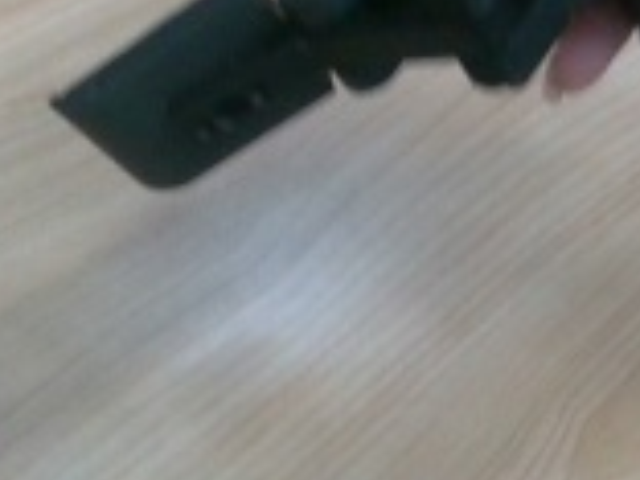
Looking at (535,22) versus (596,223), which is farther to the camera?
(596,223)

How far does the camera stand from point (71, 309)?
0.272 metres

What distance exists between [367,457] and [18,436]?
0.328ft

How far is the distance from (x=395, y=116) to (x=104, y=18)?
0.120 m

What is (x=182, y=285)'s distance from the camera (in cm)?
28.3

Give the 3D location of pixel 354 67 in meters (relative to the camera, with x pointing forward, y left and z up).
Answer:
(0.129, -0.005, 0.025)

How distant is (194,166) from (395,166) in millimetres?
187

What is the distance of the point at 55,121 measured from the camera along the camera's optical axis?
315 millimetres

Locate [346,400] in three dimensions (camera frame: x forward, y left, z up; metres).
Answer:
(0.269, -0.008, -0.049)

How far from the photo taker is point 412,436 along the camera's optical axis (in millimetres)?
265

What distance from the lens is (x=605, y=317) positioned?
30.0 centimetres

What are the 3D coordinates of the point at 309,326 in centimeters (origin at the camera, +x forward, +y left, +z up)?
(28.1, 0.3, -2.7)

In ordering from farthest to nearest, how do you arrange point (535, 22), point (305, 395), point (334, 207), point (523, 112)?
point (523, 112) → point (334, 207) → point (305, 395) → point (535, 22)

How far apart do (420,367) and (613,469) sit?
6.5 cm

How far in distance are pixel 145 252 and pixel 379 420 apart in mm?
93

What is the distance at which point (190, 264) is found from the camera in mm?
288

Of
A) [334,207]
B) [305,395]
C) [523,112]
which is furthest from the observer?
[523,112]

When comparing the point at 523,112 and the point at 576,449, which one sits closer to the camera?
the point at 576,449

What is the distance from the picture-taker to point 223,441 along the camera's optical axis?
25.6 centimetres

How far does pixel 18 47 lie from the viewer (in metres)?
0.332

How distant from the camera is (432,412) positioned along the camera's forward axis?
0.888ft

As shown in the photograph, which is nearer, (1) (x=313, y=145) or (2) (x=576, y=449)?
(2) (x=576, y=449)
